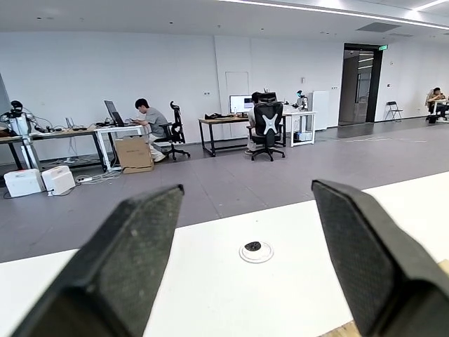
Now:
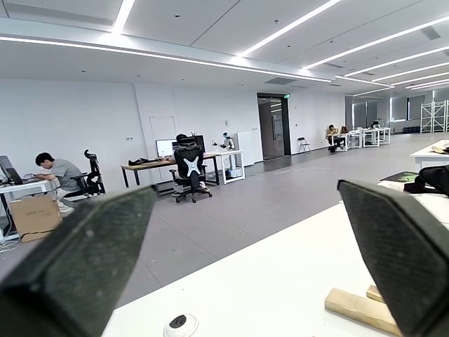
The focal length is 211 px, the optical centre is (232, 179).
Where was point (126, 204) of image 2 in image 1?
on the gripper
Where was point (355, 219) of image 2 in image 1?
on the gripper
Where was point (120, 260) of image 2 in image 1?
on the gripper
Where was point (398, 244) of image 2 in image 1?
on the gripper
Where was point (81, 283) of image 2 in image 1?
on the gripper
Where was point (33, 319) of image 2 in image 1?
on the gripper
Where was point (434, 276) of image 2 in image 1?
on the gripper
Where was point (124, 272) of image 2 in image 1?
on the gripper
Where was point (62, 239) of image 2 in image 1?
on the gripper
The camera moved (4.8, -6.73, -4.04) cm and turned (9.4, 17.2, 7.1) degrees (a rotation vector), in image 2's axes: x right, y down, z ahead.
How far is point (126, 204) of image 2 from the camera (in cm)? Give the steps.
Match in image 1: it moves with the camera, so can't triangulate
Depth ≈ 7.1 cm
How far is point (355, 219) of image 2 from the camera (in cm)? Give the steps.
Match in image 1: it moves with the camera, so can't triangulate
Depth ≈ 8.2 cm
